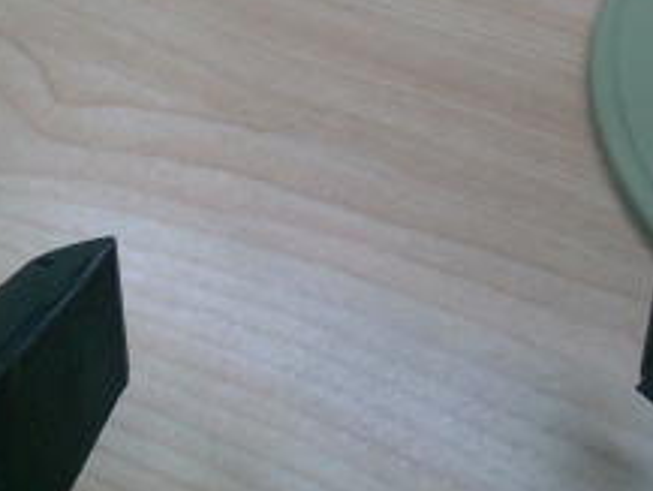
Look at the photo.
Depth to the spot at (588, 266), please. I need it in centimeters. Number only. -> 13.5
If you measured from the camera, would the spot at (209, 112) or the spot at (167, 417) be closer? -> spot at (167, 417)
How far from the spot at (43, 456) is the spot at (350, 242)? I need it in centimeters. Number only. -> 8.4
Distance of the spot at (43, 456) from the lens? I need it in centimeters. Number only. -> 7.3
